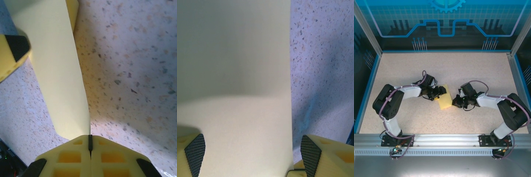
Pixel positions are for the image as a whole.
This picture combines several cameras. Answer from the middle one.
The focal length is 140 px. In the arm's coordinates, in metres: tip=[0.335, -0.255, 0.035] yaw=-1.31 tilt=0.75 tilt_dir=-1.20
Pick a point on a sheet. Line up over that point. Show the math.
Sheet: pixel (224, 74)
Going straight down, the gripper lands at: (232, 125)
Offset right in the image ≈ -0.003 m
Offset up in the image ≈ 0.040 m
Image right, in the arm's axes = (cos(yaw), sin(yaw)) = (cos(-1.31), sin(-1.31)) = (0.258, -0.966)
Image up, in the arm's axes = (-sin(yaw), cos(yaw)) = (0.966, 0.258)
Move = offset right × image right + offset up × image up = -0.003 × (0.258, -0.966) + 0.040 × (0.966, 0.258) = (0.038, 0.013) m
Goal = tip + move = (0.335, -0.255) + (0.038, 0.013) = (0.373, -0.242) m
Length of the move = √(0.038² + 0.013²) = 0.040 m
Already lined up (within 0.02 m)? 0.040 ≥ 0.02, so no
